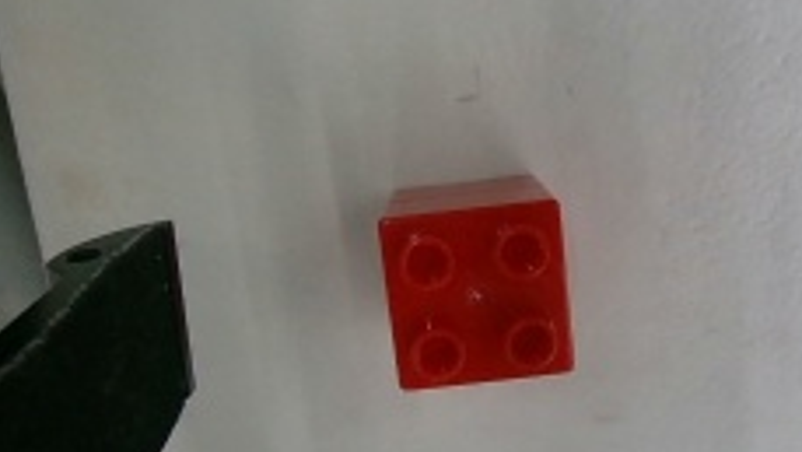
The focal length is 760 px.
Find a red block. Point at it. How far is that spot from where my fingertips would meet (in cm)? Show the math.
Where the fingertips would meet: pixel (514, 264), depth ≈ 11.2 cm
Red block: pixel (467, 233), depth ≈ 12.9 cm
Forward = object depth - fingertip depth = 12.9 - 11.2 = 1.7 cm
Right of the fingertips ≈ -0.7 cm
Down from the fingertips ≈ -0.4 cm
Total distance = √(forward² + right² + down²) = √(1.7² + (-0.7)² + (-0.4)²) = 1.9 cm
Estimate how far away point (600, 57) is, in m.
0.165
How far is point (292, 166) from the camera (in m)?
0.165
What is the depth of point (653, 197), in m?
0.170
